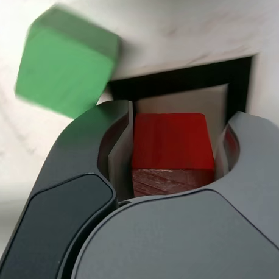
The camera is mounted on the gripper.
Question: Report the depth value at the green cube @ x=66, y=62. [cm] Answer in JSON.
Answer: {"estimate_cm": 10.8}

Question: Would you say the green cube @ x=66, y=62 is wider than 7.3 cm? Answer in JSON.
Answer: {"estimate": false}

